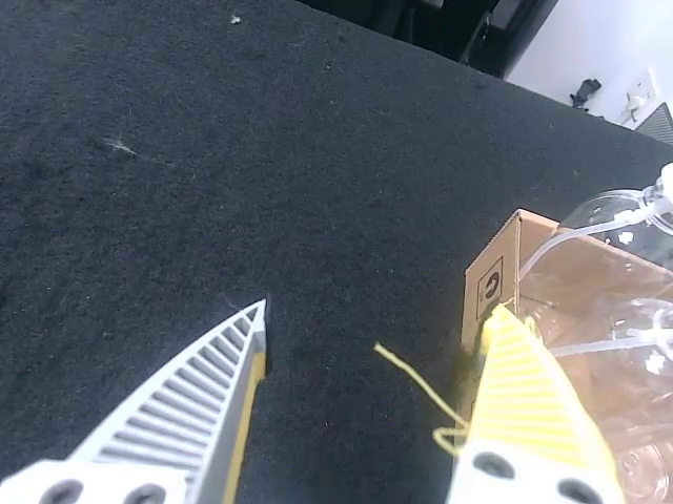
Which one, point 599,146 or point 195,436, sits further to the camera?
point 599,146

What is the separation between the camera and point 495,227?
10.86 inches

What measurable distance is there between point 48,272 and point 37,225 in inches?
0.97

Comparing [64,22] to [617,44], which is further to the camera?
[617,44]

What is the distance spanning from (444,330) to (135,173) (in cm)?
16.7

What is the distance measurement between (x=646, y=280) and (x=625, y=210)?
1.03 inches

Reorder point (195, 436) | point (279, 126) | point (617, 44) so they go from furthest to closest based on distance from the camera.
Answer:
point (617, 44) → point (279, 126) → point (195, 436)

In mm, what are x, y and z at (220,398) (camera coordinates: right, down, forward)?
(-19, 27, 86)

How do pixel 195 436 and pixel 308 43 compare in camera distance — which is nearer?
pixel 195 436

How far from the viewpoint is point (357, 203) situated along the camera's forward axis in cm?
26.0

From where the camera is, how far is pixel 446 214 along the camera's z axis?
272 millimetres

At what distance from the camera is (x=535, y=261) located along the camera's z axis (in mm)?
199

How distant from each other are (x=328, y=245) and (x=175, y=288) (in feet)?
0.251

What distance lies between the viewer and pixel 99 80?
0.263 metres

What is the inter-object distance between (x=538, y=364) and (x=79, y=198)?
200mm

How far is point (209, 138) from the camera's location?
26.0cm

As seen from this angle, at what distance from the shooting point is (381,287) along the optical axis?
233mm

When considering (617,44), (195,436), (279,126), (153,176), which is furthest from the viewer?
(617,44)

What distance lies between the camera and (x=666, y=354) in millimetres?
127

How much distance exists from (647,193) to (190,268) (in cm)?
17.6

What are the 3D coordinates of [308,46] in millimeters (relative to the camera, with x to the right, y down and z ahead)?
(-11, -139, 334)

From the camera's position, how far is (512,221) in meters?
0.209

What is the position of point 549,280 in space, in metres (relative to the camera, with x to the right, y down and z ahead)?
(0.097, 0.015, 0.207)
